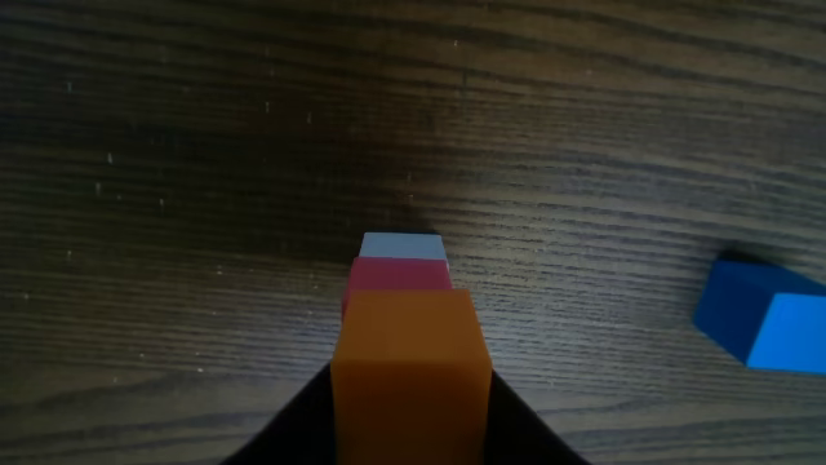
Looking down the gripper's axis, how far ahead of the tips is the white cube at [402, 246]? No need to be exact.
0.04 meters.

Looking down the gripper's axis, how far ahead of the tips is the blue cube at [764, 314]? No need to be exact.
0.04 meters.

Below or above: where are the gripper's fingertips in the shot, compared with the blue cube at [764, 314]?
Below.

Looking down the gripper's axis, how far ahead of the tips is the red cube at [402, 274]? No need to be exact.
0.02 meters.

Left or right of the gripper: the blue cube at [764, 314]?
Right.

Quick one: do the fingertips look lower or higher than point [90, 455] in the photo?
Higher.

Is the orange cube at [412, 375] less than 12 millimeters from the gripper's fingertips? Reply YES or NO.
NO.

